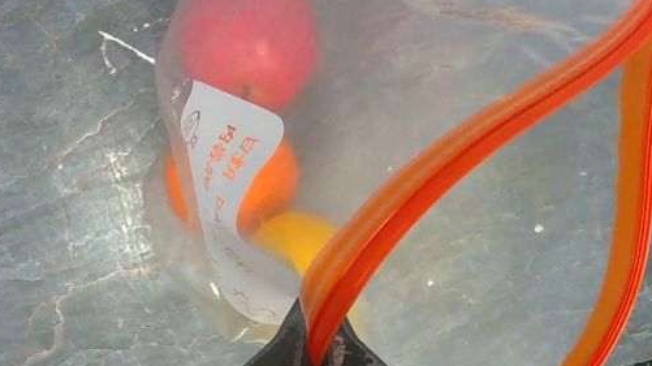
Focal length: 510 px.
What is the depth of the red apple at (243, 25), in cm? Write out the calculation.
True size ≈ 8.9 cm
Edge pixels: (182, 1), (318, 55)
Apparent size = √((318 - 182)² + (55 - 1)²) = 146 px
Distance = focal length × true size / apparent size = 510 × 8.9 / 146 = 31.1 cm
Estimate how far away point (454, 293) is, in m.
0.403
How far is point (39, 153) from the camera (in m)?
0.315
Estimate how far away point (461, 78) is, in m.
0.356
